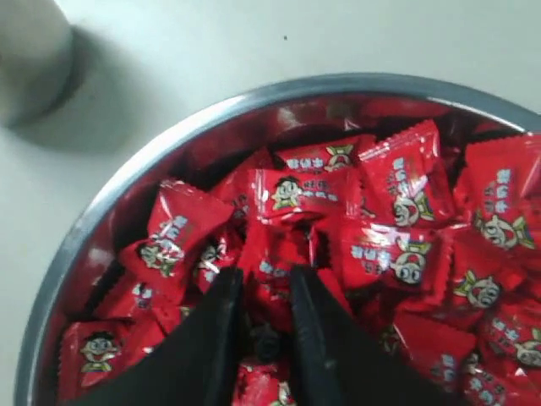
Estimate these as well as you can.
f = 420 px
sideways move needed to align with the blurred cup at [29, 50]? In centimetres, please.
Best guess: 9 centimetres to the left.
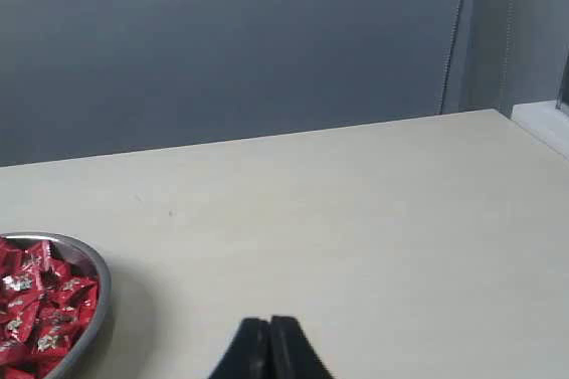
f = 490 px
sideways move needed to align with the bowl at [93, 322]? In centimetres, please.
Best guess: 12 centimetres to the left.
